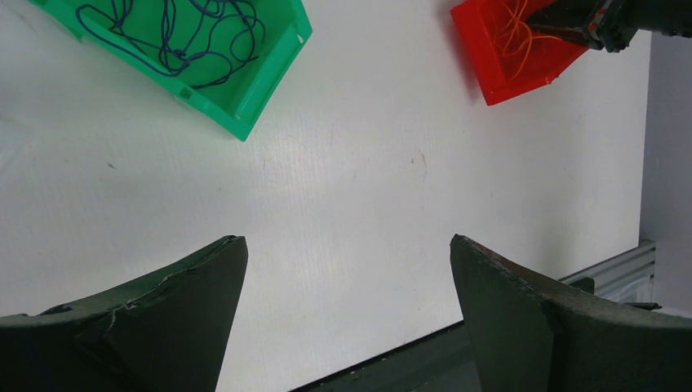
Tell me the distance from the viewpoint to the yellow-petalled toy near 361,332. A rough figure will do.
not in the image
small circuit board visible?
no
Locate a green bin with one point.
269,77
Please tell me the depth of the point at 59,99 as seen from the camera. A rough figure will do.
0.27 m
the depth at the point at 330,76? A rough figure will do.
0.36 m
